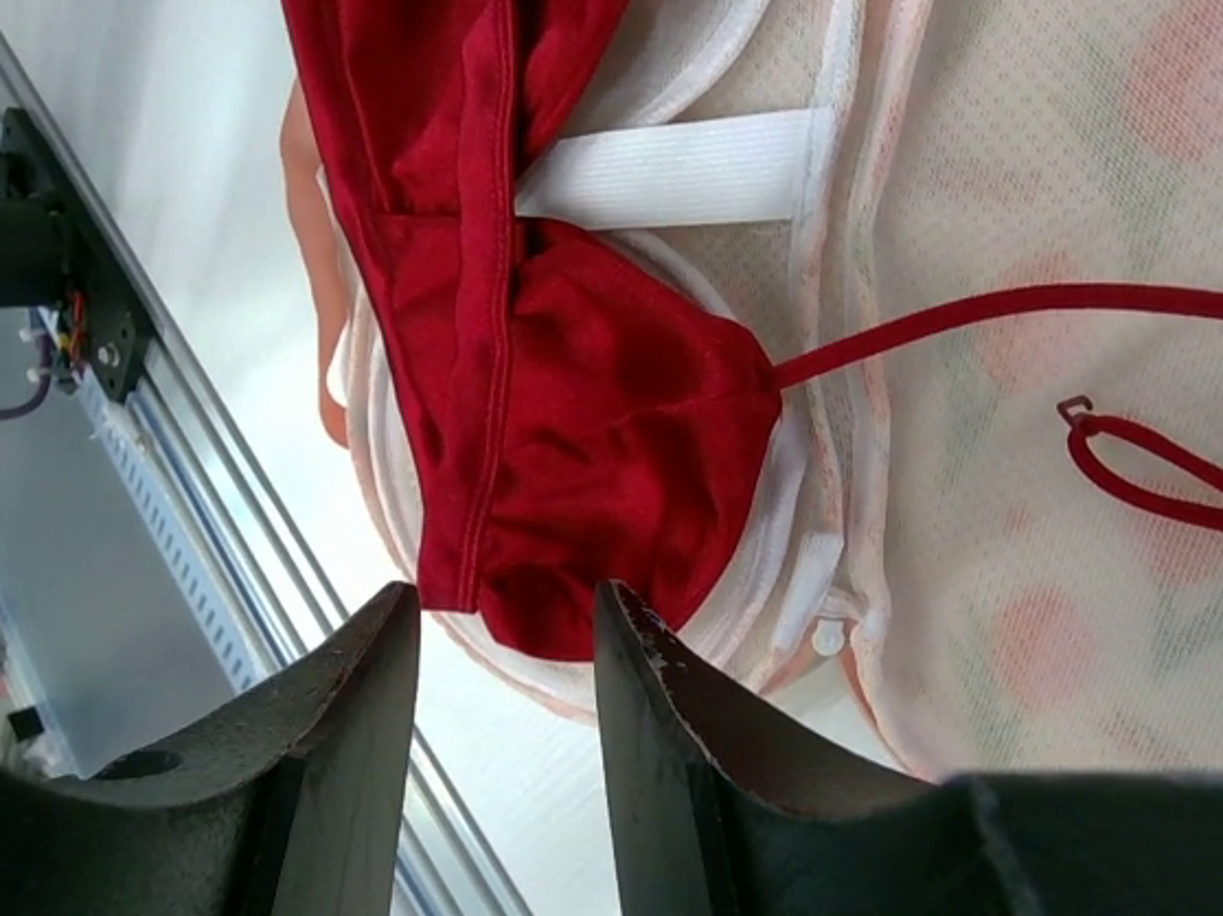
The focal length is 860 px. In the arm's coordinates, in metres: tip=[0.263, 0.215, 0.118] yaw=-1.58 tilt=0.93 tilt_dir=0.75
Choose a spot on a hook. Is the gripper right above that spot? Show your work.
Hook: at (1075, 408)
Where the gripper would land: (695, 520)
Error right in the picture: about 0.064 m
Error up in the picture: about 0.030 m
Picture right, in the arm's axes = (cos(yaw), sin(yaw)) = (cos(-1.58), sin(-1.58)) = (-0.009, -1.000)
Picture up, in the arm's axes = (-sin(yaw), cos(yaw)) = (1.000, -0.009)
Move = error right * picture right + error up * picture up = 0.064 * (-0.009, -1.000) + 0.030 * (1.000, -0.009) = (0.029, -0.064) m
Target = tip + move = (0.263, 0.215) + (0.029, -0.064) = (0.292, 0.151) m
Length of the move = sqrt(0.029^2 + (-0.064)^2) = 0.070 m
Lined up (within 0.02 m)? 0.070 >= 0.02, so no
